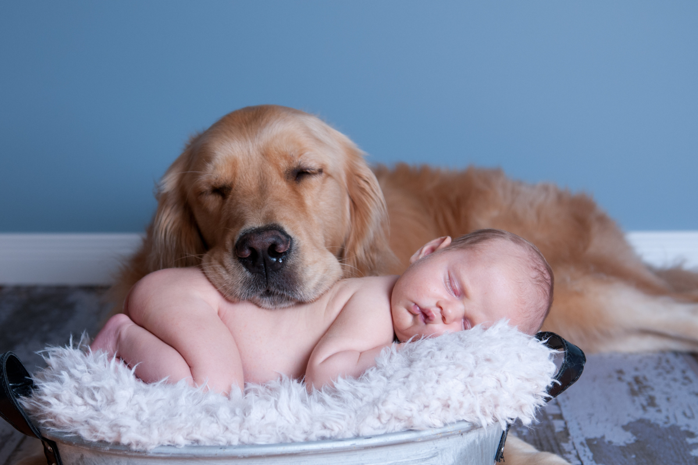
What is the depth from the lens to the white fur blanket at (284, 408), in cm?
83.3
